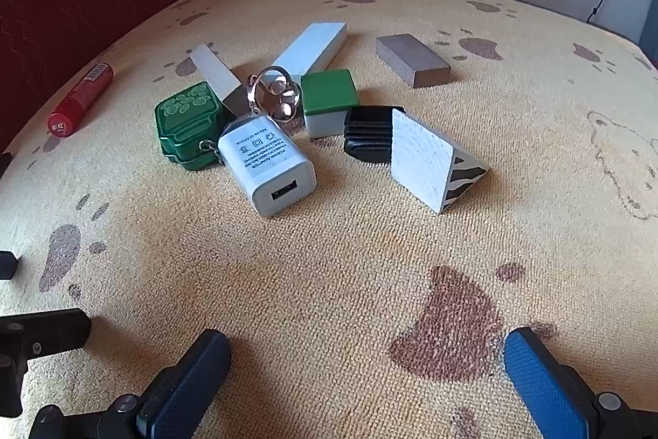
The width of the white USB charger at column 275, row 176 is 2.9 cm.
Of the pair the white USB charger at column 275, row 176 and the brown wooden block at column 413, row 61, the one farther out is the brown wooden block.
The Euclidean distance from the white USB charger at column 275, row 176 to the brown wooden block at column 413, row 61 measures 12.7 cm.
